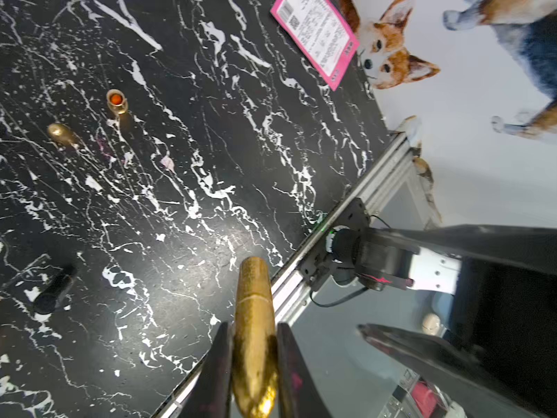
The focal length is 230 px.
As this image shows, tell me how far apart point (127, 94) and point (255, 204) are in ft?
0.755

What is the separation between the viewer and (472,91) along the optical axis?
17.47 inches

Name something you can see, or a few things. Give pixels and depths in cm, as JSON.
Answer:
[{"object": "gold glitter lipstick", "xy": [254, 307], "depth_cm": 11.2}]

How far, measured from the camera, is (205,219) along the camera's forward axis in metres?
0.349

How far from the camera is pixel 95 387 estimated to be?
0.969 feet

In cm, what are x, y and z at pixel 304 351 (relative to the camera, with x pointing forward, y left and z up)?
(47.9, -5.0, -26.6)

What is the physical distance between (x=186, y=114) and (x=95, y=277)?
0.772ft

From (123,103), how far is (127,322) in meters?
0.265

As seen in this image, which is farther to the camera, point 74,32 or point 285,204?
point 285,204

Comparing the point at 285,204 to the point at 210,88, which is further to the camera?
the point at 285,204

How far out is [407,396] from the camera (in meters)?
0.663

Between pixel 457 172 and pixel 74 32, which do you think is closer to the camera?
pixel 74 32

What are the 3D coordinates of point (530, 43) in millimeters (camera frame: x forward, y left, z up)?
(363, -359, 223)

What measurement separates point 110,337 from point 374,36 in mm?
675

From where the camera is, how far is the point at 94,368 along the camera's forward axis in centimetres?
29.2

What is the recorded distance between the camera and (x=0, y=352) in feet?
0.791

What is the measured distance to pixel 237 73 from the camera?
1.154ft

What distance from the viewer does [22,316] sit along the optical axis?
24.8cm
